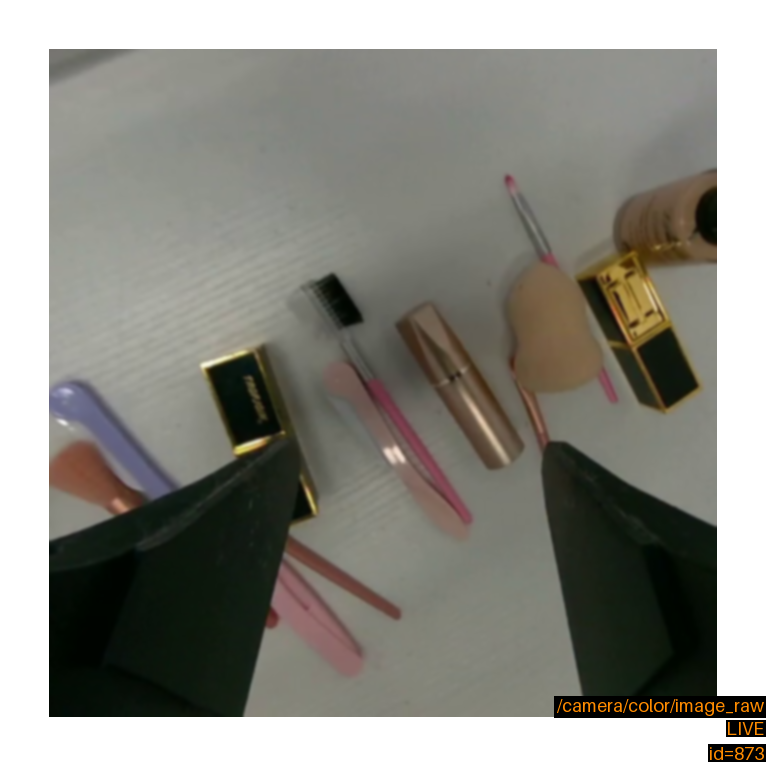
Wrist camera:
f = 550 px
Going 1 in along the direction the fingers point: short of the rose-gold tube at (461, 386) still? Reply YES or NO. YES
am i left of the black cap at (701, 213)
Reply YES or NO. YES
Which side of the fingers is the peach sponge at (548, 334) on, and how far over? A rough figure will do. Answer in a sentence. Relative to the jaws, the side-to-side position of the peach sponge at (548, 334) is 2 in to the right.
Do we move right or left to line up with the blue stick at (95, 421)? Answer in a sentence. To reach the blue stick at (95, 421), the hand has to go left.
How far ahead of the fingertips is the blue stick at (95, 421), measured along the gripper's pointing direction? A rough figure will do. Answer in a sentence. The remaining forward travel before the fingers are even with the blue stick at (95, 421) is 2 in.
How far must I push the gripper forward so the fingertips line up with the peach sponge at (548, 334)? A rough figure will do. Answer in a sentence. In the gripper's forward direction, the gap from the tips to the peach sponge at (548, 334) measures 3 in.
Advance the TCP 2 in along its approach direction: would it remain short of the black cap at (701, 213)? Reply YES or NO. YES
